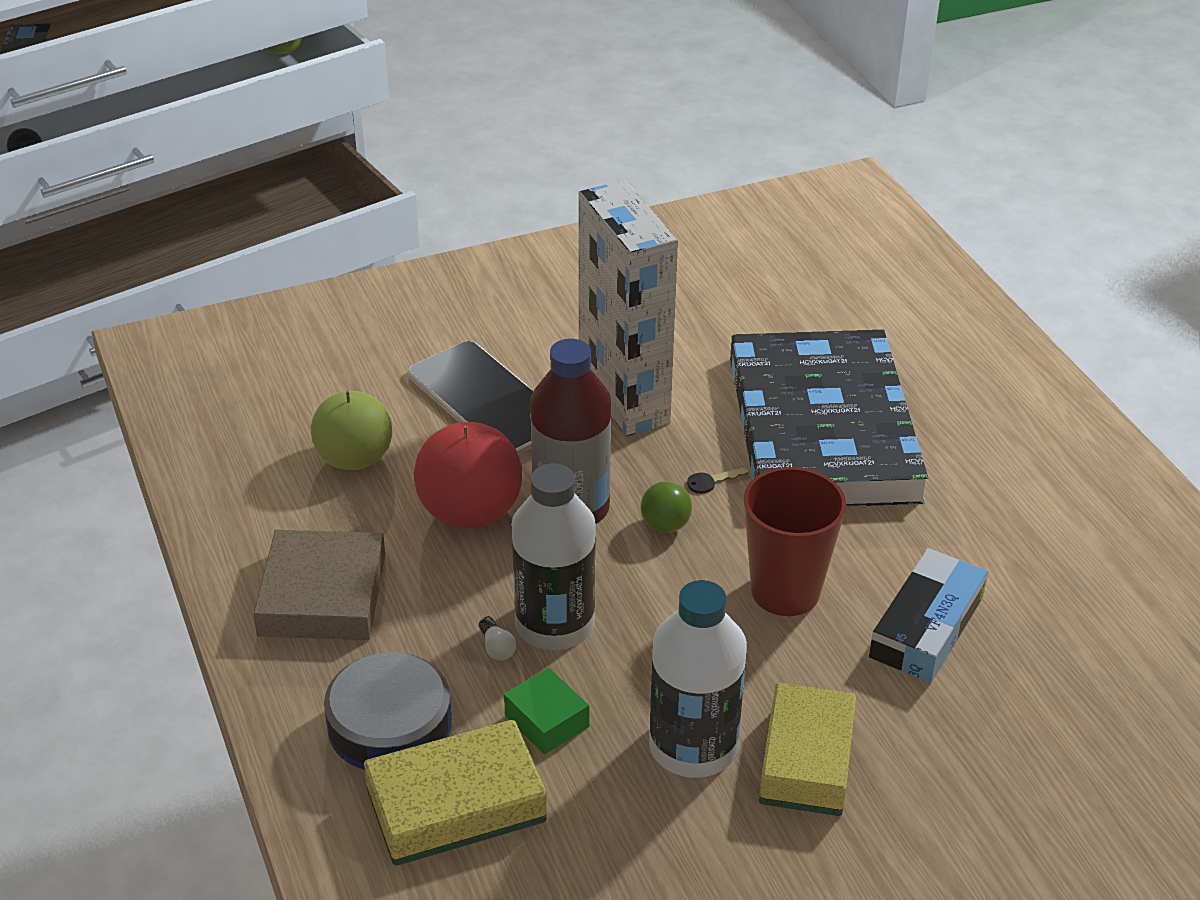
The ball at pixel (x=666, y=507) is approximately 0.04 metres in width.
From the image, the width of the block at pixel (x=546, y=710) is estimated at 0.05 metres.
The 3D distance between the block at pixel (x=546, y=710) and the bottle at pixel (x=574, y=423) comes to 0.22 metres.
